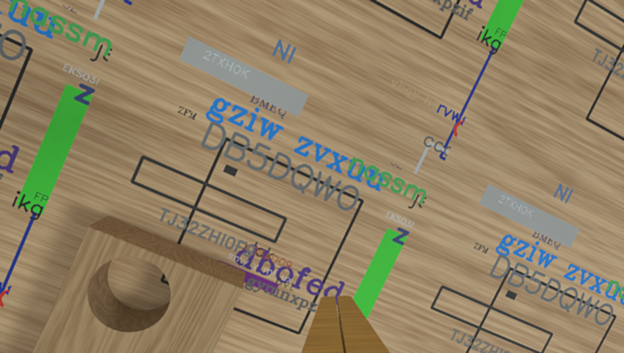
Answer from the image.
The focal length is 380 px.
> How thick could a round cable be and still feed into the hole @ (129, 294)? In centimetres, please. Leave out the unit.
5.3
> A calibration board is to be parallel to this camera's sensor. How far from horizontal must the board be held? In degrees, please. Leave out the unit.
10
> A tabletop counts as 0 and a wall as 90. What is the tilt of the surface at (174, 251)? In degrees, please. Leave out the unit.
90
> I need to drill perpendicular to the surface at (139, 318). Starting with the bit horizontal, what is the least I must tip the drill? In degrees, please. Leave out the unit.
0
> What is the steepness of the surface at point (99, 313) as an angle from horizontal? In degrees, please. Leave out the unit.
90
